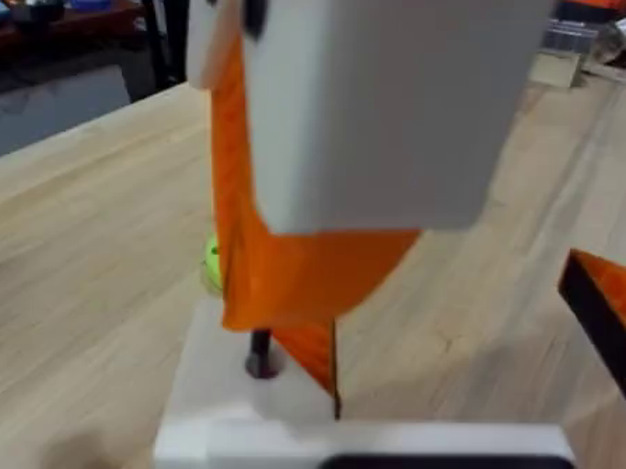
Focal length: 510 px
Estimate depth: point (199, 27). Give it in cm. 14.2 centimeters
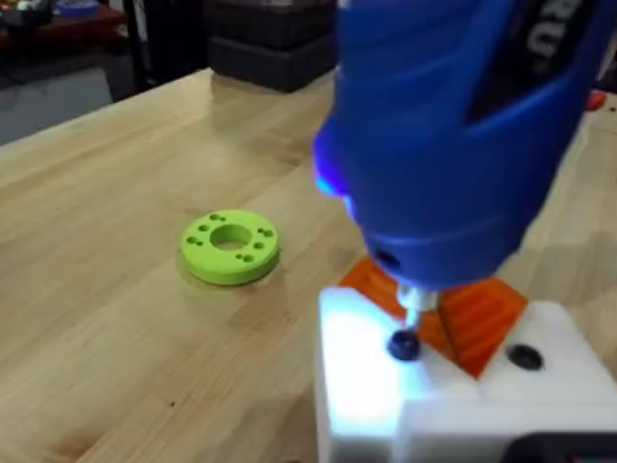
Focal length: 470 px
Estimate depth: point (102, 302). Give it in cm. 37.7 centimeters
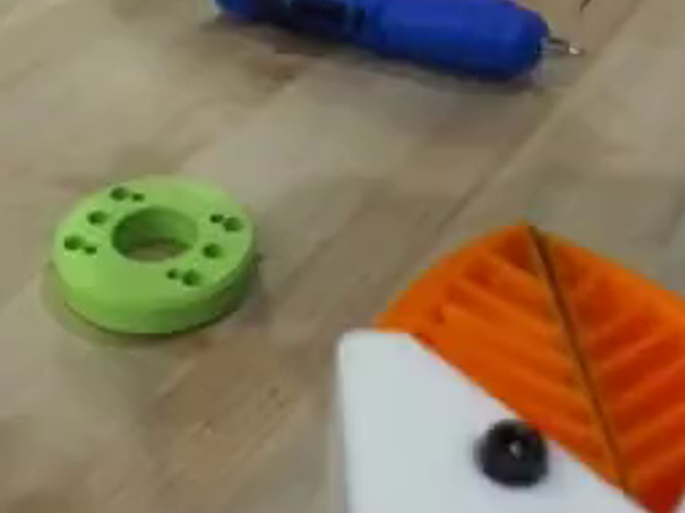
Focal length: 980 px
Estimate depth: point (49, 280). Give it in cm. 42.5 centimeters
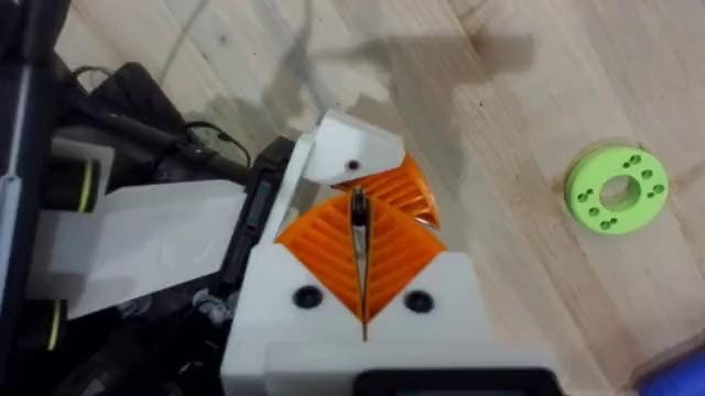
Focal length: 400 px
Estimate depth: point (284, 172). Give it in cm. 22.7 centimeters
